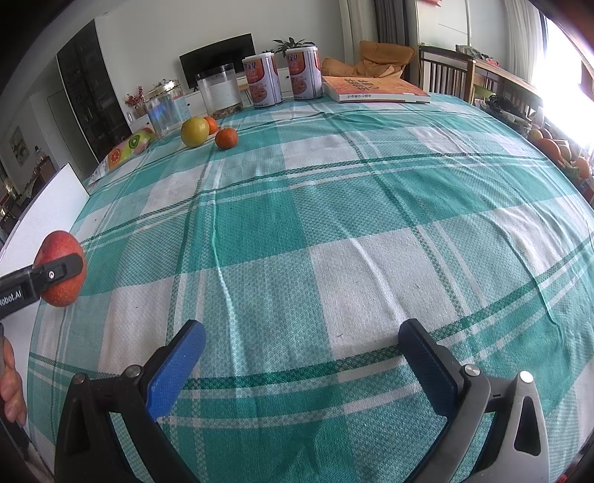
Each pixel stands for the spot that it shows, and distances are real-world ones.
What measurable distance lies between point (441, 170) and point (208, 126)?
33.4 cm

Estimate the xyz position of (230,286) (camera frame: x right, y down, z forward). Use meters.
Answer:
(-0.045, 0.020, 0.140)

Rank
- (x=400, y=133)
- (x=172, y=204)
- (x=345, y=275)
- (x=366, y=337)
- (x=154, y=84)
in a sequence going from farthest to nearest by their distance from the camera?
(x=154, y=84) > (x=400, y=133) > (x=172, y=204) > (x=345, y=275) > (x=366, y=337)

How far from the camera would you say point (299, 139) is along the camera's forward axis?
10.33 inches

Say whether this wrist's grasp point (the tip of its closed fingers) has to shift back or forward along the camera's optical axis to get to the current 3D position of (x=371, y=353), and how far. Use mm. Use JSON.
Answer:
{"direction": "back", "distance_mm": 25}

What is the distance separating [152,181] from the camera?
26.6 cm

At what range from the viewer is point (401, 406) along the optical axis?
0.276 feet

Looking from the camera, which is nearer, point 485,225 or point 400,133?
point 485,225

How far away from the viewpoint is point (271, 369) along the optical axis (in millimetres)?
105

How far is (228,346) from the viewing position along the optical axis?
0.377ft

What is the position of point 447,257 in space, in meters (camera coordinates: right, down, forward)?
(0.099, 0.001, 0.132)

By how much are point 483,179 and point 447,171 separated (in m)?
0.047

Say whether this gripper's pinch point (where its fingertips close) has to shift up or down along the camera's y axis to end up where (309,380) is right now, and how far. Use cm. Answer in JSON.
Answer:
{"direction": "down", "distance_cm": 2.4}

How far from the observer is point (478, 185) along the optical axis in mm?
174

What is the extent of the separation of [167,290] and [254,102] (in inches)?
16.54

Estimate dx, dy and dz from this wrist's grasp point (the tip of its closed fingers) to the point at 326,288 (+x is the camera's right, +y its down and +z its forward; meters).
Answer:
(0.014, -0.018, 0.001)

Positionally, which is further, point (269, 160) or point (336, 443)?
point (269, 160)

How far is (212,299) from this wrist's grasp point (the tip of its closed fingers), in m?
0.058

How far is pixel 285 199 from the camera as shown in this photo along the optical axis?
0.187 m

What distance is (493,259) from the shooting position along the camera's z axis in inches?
4.84

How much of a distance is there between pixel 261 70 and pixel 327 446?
51.4 cm

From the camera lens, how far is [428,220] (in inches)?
6.05

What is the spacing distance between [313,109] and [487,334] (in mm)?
402

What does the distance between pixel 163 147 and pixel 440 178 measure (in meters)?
0.466

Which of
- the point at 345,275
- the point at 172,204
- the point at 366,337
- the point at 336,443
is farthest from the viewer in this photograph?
the point at 172,204

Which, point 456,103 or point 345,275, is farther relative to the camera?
point 456,103

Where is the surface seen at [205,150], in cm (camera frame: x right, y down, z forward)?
(-14.1, -15.5, 29.1)
